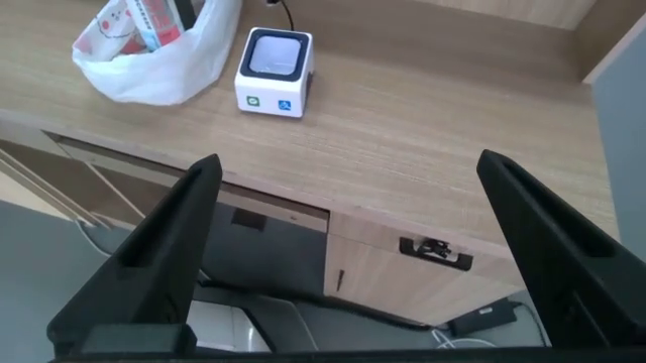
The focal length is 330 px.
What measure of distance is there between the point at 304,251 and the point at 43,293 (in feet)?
2.70

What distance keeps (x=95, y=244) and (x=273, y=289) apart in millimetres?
635

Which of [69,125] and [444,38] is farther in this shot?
[444,38]

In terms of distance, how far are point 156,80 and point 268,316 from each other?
0.79 m

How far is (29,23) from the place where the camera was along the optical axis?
0.57 meters

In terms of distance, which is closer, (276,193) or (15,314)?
(276,193)

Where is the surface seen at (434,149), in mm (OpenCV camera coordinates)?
(156, -44, 466)

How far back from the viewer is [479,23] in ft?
2.07

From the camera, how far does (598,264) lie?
0.07 m

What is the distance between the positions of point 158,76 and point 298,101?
186 millimetres

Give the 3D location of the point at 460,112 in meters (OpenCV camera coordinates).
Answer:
(0.210, -0.105, 0.506)

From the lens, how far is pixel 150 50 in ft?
1.51

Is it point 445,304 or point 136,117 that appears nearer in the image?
point 136,117

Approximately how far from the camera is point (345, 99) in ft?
1.66

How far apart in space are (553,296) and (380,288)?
0.71m

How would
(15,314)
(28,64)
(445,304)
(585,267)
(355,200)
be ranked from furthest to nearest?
(15,314) > (445,304) > (28,64) > (355,200) > (585,267)

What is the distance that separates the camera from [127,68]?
408mm

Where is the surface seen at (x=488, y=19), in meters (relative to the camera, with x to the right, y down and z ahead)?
(0.317, -0.312, 0.636)

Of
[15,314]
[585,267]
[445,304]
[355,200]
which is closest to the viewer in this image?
[585,267]

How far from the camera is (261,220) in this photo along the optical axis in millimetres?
1175

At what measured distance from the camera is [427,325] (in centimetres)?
100.5

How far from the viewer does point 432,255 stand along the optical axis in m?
0.48

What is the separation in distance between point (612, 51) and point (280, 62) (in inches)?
20.21
